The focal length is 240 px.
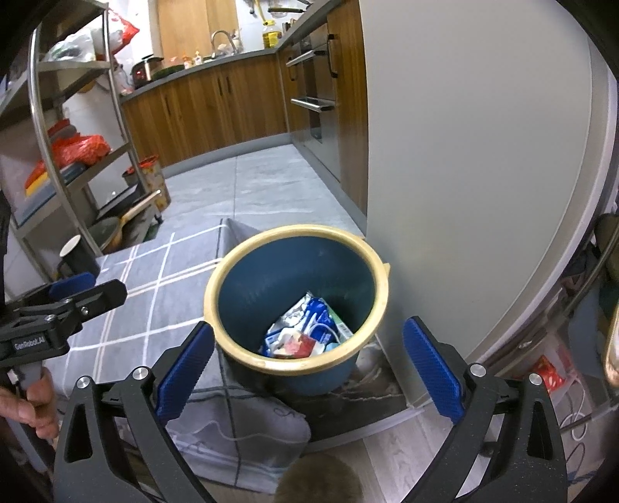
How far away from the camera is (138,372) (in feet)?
0.200

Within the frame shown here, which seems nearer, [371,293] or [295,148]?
[371,293]

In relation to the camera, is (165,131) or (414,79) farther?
(165,131)

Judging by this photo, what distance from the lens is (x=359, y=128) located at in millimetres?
560

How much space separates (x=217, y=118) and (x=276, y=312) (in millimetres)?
1579

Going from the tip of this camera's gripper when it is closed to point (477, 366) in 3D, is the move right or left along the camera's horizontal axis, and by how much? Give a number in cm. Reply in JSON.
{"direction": "right", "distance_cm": 5.9}

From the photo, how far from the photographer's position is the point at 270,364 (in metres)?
0.235

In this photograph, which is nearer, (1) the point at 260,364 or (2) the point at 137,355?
(1) the point at 260,364

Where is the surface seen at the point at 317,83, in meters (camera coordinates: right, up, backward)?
(0.029, 0.651, -0.731)

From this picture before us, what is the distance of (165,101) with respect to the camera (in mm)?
1201

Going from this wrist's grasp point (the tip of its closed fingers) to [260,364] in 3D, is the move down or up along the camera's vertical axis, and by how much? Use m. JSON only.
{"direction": "down", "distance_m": 0.081}

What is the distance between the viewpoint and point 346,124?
2.081 ft

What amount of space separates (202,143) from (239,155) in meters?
0.309

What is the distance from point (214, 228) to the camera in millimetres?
505

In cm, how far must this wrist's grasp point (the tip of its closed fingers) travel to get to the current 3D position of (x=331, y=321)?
31.2

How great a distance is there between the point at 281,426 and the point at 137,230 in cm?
93.5

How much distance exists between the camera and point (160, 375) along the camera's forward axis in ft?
0.211

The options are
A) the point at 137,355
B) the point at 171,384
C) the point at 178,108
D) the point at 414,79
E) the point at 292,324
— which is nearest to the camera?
the point at 171,384

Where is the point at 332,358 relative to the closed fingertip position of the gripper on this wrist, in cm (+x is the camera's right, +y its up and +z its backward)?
(2.2, -7.2, -10.4)

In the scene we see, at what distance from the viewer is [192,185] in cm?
135.8

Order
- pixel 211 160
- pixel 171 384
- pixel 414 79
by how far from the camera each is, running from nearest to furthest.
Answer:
pixel 171 384, pixel 414 79, pixel 211 160

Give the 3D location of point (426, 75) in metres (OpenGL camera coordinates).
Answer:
(0.113, 0.175, -0.161)

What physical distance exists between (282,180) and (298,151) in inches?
19.29

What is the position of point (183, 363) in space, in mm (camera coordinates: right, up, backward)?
(-49, -41, -75)

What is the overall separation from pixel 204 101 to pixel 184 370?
5.973 ft

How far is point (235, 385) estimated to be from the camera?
0.261 m

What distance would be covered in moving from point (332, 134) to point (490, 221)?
744mm
